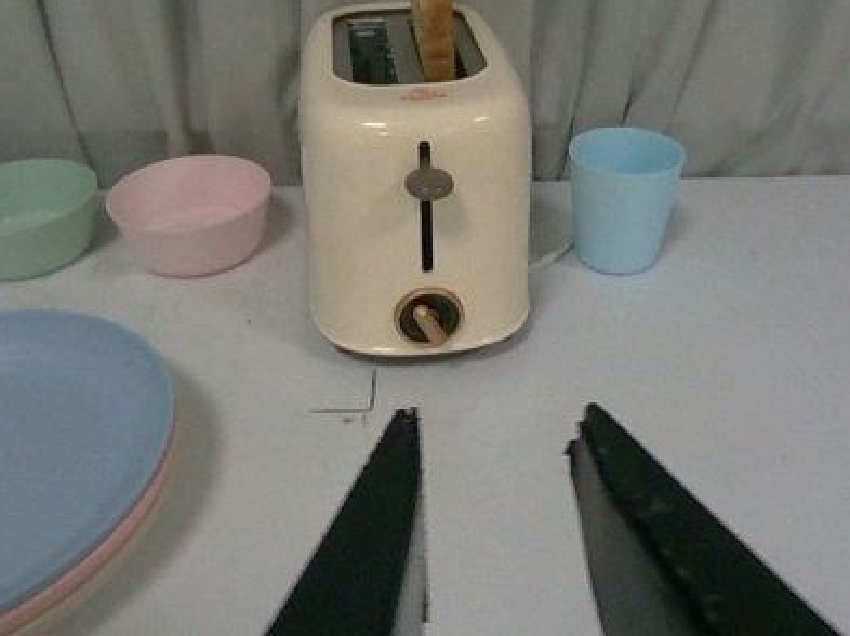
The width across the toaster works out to one hundred twenty-four millimetres.
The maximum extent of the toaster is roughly one hundred eighty-six millimetres.
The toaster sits four hundred forty-six millimetres from the camera.
